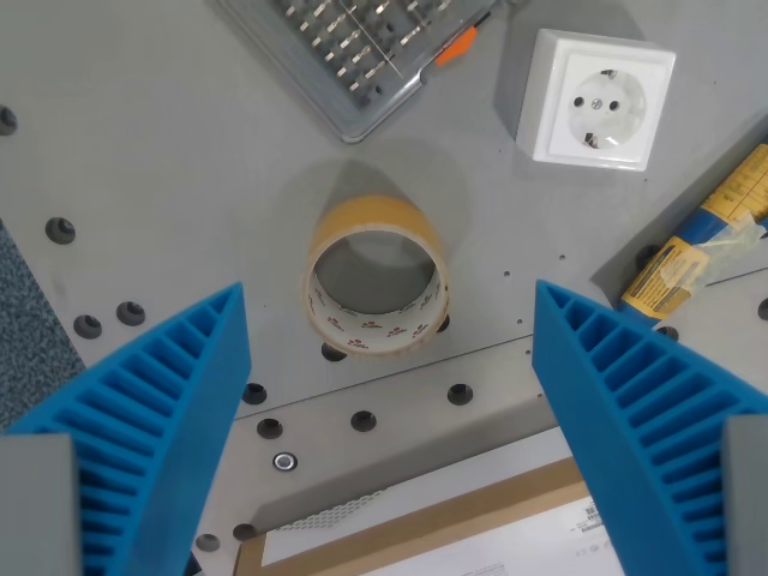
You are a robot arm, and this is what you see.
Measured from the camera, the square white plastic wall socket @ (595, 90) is 15.0 in away.
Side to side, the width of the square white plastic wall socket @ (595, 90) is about 2.8 in.
